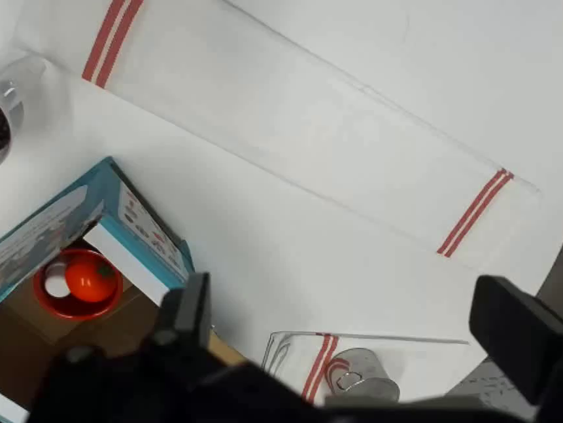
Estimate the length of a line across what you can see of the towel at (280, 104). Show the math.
True size: about 13.6 cm
Edges: (251, 163), (307, 52)
Size in pixels = sqrt((307 - 251)^2 + (163 - 52)^2) = 124 px
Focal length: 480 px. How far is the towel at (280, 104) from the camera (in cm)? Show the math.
Distance = focal length * true size / size in pixels = 480 * 13.6 / 124 = 52.6 cm
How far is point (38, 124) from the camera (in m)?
0.51
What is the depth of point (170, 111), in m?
0.53
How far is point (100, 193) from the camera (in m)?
0.46
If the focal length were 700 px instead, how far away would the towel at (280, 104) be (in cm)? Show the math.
Distance = focal length * true size / size in pixels = 700 * 13.6 / 124 = 76.8 cm
